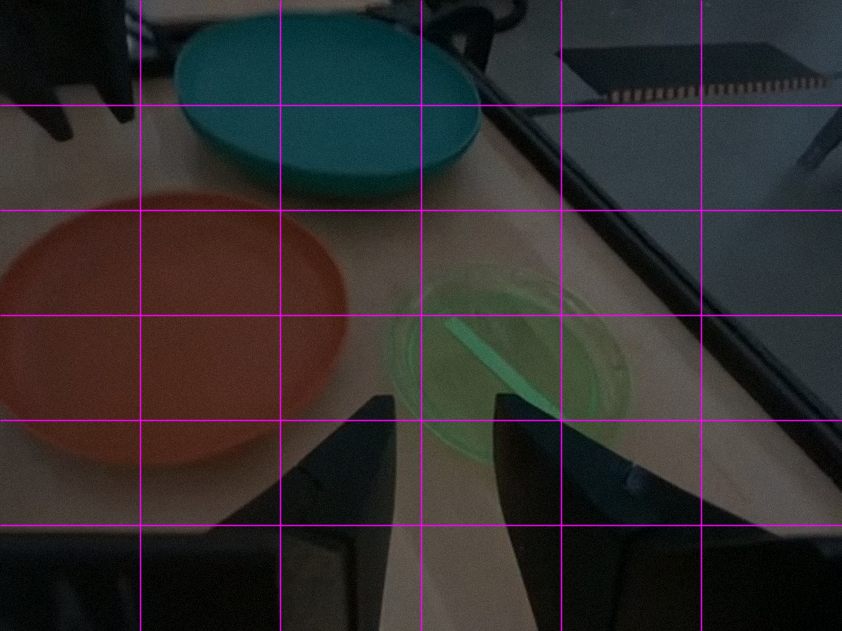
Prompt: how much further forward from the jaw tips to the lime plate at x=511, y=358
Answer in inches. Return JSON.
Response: {"estimate_in": 9}

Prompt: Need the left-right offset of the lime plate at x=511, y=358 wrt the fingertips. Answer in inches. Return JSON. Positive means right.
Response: {"right_in": 3}

